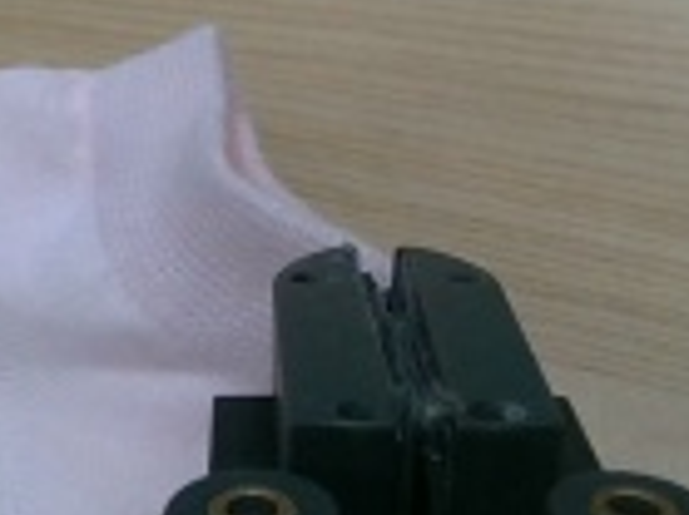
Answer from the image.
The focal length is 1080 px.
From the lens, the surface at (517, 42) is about 0.18 m away.
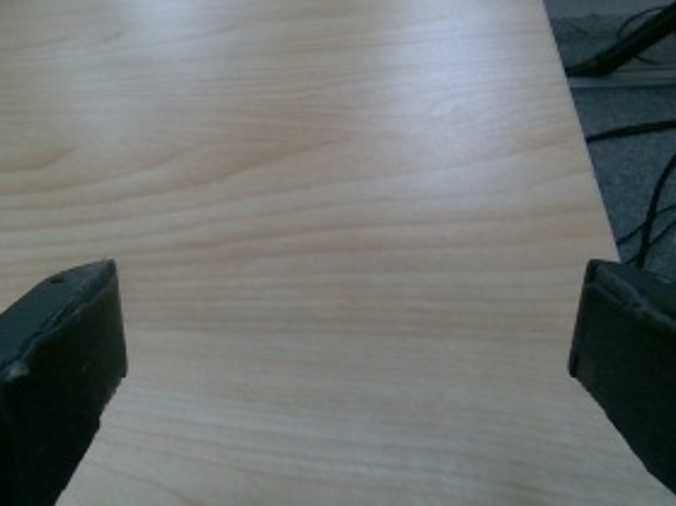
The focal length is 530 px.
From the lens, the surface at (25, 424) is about 0.06 m away.
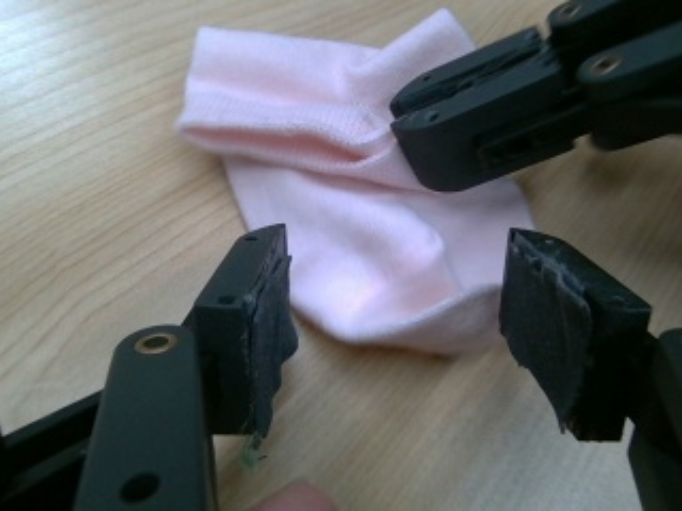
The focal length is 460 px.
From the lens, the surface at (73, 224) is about 0.11 m away.
